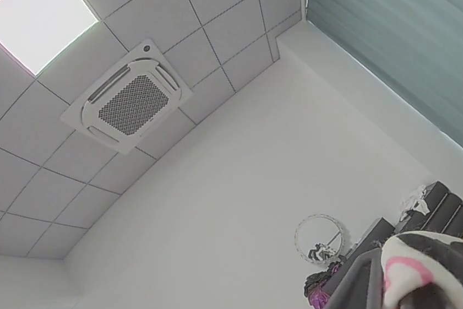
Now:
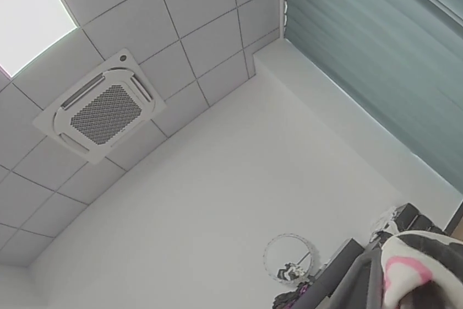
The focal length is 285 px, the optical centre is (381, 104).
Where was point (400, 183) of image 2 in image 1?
[429, 162]
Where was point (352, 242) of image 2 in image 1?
[382, 221]
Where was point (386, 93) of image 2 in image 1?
[413, 70]
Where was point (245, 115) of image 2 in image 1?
[272, 99]
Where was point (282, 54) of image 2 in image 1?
[305, 35]
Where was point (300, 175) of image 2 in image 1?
[328, 157]
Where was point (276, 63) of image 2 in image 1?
[300, 45]
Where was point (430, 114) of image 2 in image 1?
[458, 91]
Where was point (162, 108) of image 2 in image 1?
[188, 96]
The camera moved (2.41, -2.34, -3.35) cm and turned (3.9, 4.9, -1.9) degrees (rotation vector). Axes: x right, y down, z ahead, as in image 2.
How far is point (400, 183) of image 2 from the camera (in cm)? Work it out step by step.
In image 1: (429, 162)
Lens distortion: small
Corrected for the turn = (429, 162) rotated by (-3.9, -4.9, 1.9) degrees = (403, 183)
Parallax in x = 403 - 400 = 3 px, too small to triangulate
Depth ≈ 290.6 cm
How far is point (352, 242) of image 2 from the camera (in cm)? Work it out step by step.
In image 1: (382, 221)
Lens distortion: too large to triangulate
Depth ≈ 250.1 cm
